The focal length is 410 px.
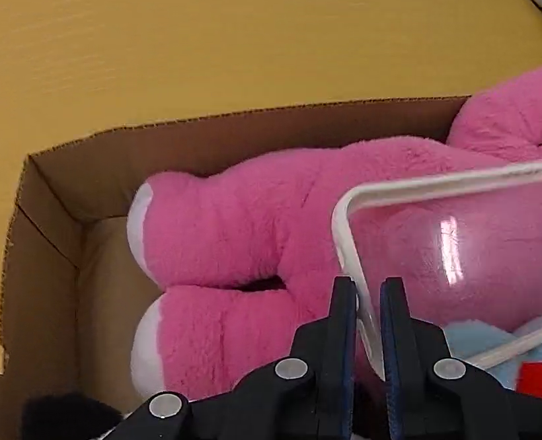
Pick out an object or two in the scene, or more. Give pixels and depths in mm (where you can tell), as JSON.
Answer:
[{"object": "clear phone case", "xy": [455, 248]}, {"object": "pink plush toy", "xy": [264, 216], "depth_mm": 211}, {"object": "cardboard box", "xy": [38, 230], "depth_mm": 215}, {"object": "yellow tabletop", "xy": [236, 24], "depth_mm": 428}]

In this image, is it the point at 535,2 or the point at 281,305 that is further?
the point at 535,2

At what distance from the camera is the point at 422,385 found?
0.07m

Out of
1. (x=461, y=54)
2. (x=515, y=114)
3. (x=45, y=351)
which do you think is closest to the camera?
(x=45, y=351)

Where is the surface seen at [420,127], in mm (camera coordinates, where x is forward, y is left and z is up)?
(267, -104, 65)

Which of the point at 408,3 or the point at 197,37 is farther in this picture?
the point at 408,3

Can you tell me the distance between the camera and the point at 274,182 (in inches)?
8.37

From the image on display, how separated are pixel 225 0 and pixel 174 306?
0.41m

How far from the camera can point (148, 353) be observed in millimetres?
196

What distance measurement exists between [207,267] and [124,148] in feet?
0.32

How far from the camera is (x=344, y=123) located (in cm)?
25.3

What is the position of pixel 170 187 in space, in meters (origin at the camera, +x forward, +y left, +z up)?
(0.231, 0.058, 0.017)

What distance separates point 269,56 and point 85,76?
0.652 ft

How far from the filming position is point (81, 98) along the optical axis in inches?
14.29

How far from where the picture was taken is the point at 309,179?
0.676 feet

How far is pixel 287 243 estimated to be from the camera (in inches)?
8.16

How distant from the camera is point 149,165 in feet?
0.85

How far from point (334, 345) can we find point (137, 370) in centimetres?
15.1
